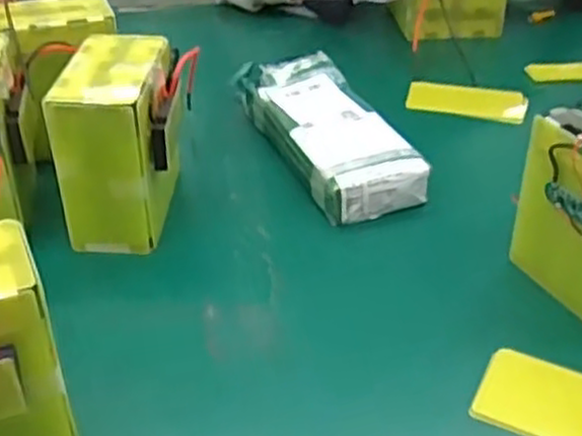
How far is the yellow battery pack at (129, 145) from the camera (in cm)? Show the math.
Edge pixels: (125, 35), (95, 252)
True span ≈ 19.6 cm
Apparent span = √((125 - 95)² + (252 - 35)²) = 219 px
Focal length ≈ 760 px
Depth = focal length × true span / apparent span = 760 × 19.6 / 219 = 68.0 cm
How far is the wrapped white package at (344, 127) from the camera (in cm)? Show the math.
Edge pixels: (276, 62), (392, 212)
True span ≈ 20.0 cm
Apparent span = √((392 - 276)² + (212 - 62)²) = 190 px
Depth = focal length × true span / apparent span = 760 × 20.0 / 190 = 80.0 cm
